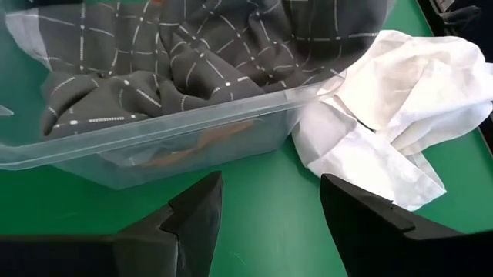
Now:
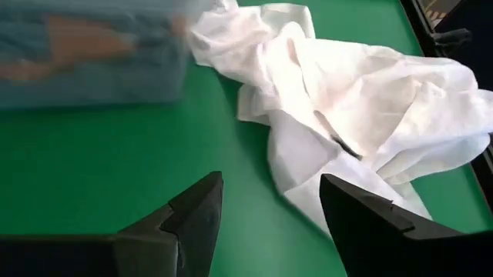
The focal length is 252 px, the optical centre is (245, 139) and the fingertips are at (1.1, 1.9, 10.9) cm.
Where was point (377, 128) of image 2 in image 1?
[388, 104]
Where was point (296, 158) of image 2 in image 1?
[317, 132]
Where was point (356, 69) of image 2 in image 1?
[367, 53]
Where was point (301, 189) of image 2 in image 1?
[323, 160]
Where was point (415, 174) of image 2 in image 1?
[426, 143]
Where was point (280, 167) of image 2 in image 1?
[304, 142]
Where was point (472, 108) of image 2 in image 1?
[475, 80]
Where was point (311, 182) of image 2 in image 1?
[331, 155]
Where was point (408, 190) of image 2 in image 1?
[420, 159]
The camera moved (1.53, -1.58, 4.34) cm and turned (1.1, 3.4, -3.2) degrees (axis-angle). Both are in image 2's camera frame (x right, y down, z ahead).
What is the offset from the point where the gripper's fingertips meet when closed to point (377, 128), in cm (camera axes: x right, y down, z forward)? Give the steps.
In image 1: (388, 104)
Lens distortion: small
Corrected for the turn = (388, 104) rotated by (-1.1, -3.4, 3.2) degrees = (370, 117)
Disparity in y = 117 - 128 = -11 px
Pixels from centre = 117 - 139 = -22 px
Depth = (focal length * move down - pixels from centre * move ahead) / disparity = (252 * (-1.58) - (-22) * 4.34) / (-11) = (-398.16 - (-95.48)) / (-11) = -302.68 / (-11) = 27.5 cm
Right of the camera = (x - centre x) * depth / focal length = (377 - 245) * 27.5 / 252 = 14.4 cm
Down from the camera = (y - centre y) * depth / focal length = (128 - 139) * 27.5 / 252 = -1.2 cm
Offset = (right, down, depth) - fingertips = (14.4, -1.2, 27.5) - (1.1, 1.9, 10.9) = (13.3, -3.1, 16.6) cm
Is that point where the fingertips would close? no
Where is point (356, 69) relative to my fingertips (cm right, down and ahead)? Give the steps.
In image 1: (367, 53)
Lens distortion: small
Corrected for the turn = (367, 53) rotated by (-1.1, -3.4, 3.2) degrees = (353, 67)
Disparity in x = 353 - 356 = -3 px, too small to triangulate
Estimated depth: about 30.8 cm
Right of the camera = (x - centre x) * depth / focal length = (356 - 245) * 30.8 / 252 = 13.6 cm
Down from the camera = (y - centre y) * depth / focal length = (69 - 139) * 30.8 / 252 = -8.6 cm
Offset = (right, down, depth) - fingertips = (13.6, -8.6, 30.8) - (1.1, 1.9, 10.9) = (12.5, -10.5, 19.9) cm
Is that point where the fingertips would close? no
